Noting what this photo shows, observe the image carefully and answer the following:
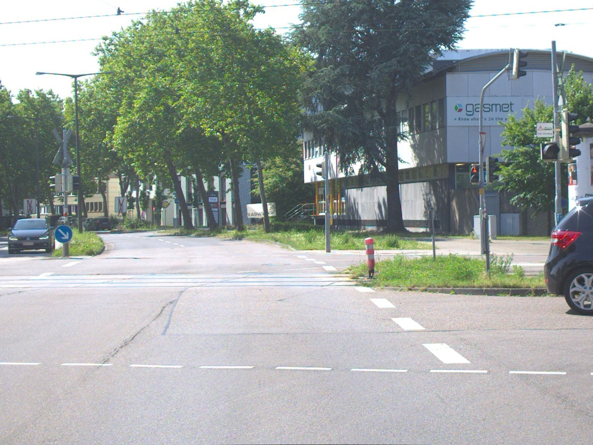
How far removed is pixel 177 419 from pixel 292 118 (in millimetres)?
59470

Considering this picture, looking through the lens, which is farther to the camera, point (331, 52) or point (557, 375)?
point (331, 52)

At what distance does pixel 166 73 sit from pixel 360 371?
64.6 meters

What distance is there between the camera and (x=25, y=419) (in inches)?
357

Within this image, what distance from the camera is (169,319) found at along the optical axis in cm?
1674

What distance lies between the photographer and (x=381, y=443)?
8.07 m

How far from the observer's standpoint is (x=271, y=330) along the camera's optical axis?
1518cm

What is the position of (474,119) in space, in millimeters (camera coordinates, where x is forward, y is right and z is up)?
(66333, 9342, 5358)

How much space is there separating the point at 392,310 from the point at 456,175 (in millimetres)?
51841

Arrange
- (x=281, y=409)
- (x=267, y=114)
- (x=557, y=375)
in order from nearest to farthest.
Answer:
(x=281, y=409) → (x=557, y=375) → (x=267, y=114)

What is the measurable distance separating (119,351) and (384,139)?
5231 cm

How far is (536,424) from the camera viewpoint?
8.78 meters

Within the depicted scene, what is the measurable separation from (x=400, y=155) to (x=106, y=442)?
5844cm

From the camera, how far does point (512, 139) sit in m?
66.6

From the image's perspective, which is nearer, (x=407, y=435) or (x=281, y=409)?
(x=407, y=435)

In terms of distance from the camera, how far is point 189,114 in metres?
71.6

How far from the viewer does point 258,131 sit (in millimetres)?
62324

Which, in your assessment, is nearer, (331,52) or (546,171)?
(546,171)

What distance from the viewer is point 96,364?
12.2 meters

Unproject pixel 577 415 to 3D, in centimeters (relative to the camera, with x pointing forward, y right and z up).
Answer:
(901, 200, -136)

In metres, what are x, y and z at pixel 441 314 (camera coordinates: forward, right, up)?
(17.02, 1.95, -1.23)

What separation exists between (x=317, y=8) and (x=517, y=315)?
56.0 m

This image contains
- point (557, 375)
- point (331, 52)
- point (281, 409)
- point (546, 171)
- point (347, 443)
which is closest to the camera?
point (347, 443)
